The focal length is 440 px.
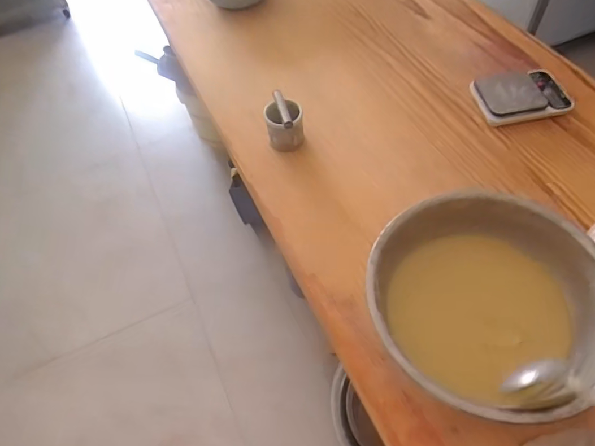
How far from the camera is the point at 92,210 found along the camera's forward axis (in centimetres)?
172.7

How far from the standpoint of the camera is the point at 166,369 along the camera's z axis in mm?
1353

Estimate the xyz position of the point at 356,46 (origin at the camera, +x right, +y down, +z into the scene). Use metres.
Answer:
(0.139, -0.415, 1.035)

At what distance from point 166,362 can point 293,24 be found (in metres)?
1.043

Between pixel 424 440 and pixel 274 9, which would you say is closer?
pixel 424 440

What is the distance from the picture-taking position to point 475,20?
1039 millimetres

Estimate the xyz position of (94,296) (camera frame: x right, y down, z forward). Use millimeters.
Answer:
(-743, 270, 1611)

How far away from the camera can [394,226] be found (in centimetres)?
66.0

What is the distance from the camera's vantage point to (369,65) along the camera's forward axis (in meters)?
1.008

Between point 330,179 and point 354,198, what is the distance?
2.47 inches

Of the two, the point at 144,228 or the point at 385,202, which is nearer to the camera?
the point at 385,202

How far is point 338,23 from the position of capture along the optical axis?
1081 mm

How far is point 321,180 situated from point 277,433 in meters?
0.718

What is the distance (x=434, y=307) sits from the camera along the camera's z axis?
26.17 inches

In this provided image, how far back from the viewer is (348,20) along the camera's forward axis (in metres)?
1.078

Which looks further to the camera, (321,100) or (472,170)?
(321,100)

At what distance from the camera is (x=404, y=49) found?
1.021 meters

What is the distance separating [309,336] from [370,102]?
65.0 cm

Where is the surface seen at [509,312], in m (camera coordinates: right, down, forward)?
(0.310, 0.131, 0.644)

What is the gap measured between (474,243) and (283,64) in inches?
23.89

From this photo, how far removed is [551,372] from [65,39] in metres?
2.527

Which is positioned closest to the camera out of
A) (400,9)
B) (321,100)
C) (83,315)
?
(321,100)

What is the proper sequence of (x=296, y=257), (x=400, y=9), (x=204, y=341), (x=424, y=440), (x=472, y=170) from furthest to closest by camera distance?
(x=204, y=341) > (x=400, y=9) > (x=472, y=170) > (x=296, y=257) > (x=424, y=440)
